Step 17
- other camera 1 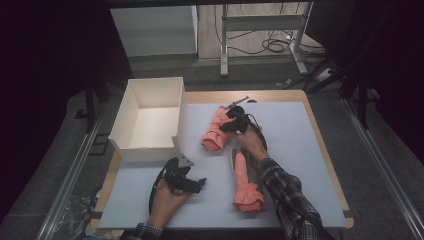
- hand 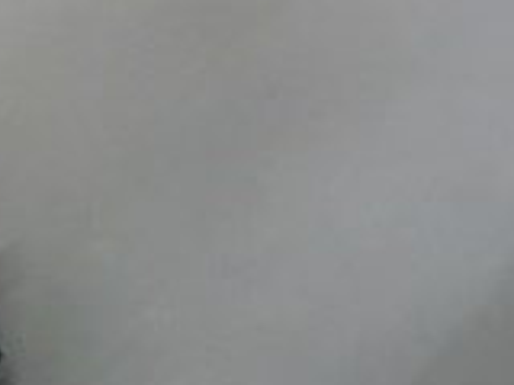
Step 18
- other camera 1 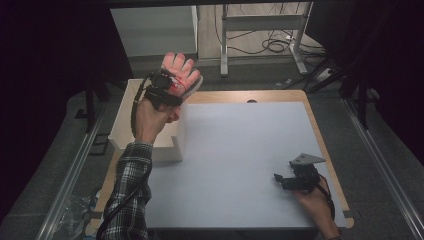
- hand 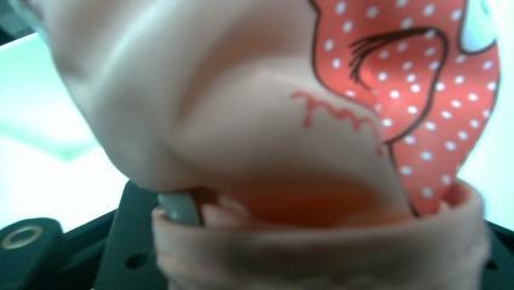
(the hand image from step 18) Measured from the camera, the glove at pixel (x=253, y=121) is 2.2 inches away.
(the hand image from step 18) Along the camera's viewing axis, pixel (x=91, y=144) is 12.5 inches out.
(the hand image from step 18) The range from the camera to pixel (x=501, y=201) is 10.7 inches.
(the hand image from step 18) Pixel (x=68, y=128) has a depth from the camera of 12.7 inches.
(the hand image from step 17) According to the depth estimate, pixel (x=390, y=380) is 3.7 inches from the camera.
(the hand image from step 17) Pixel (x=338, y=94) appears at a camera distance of 4.5 inches.
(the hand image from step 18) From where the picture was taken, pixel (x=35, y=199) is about 11.6 inches away.
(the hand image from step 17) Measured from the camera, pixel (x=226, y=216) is 4.1 inches away.
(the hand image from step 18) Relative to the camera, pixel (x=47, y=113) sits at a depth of 13.0 inches.
